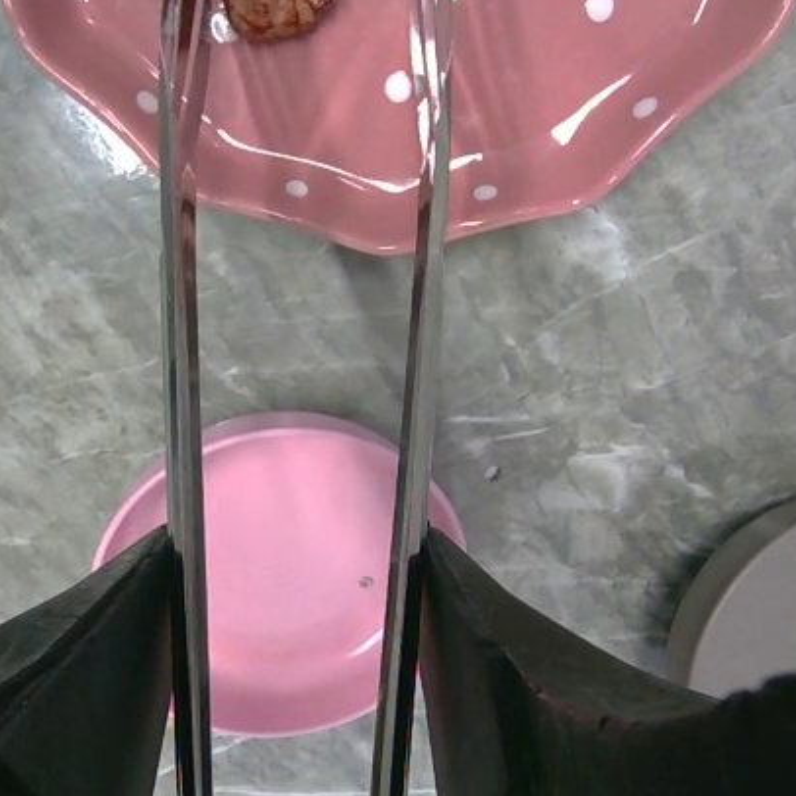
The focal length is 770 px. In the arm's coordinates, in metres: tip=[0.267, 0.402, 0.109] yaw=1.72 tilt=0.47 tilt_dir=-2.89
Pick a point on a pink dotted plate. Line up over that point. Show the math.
Pink dotted plate: pixel (577, 73)
Spot straight below the gripper: (319, 419)
Error right in the picture ≈ 0.061 m
Error up in the picture ≈ 0.086 m
Picture right, in the arm's axes = (cos(yaw), sin(yaw)) = (cos(1.72), sin(1.72)) = (-0.149, 0.989)
Picture up, in the arm's axes = (-sin(yaw), cos(yaw)) = (-0.989, -0.149)
Move = error right * picture right + error up * picture up = 0.061 * (-0.149, 0.989) + 0.086 * (-0.989, -0.149) = (-0.094, 0.048) m
Goal = tip + move = (0.267, 0.402) + (-0.094, 0.048) = (0.173, 0.450) m
Length of the move = sqrt((-0.094)^2 + 0.048^2) = 0.106 m
Lined up already (within 0.02 m)? 0.106 >= 0.02, so no
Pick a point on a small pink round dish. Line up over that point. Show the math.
Small pink round dish: pixel (298, 481)
Spot straight below the gripper: (319, 419)
Error right in the picture ≈ -0.008 m
Error up in the picture ≈ -0.026 m
Picture right, in the arm's axes = (cos(yaw), sin(yaw)) = (cos(1.72), sin(1.72)) = (-0.149, 0.989)
Picture up, in the arm's axes = (-sin(yaw), cos(yaw)) = (-0.989, -0.149)
Move = error right * picture right + error up * picture up = -0.008 * (-0.149, 0.989) + (-0.026) * (-0.989, -0.149) = (0.027, -0.004) m
Goal = tip + move = (0.267, 0.402) + (0.027, -0.004) = (0.294, 0.398) m
Length of the move = sqrt(0.027^2 + (-0.004)^2) = 0.027 m
Lined up already (within 0.02 m)? 0.027 >= 0.02, so no
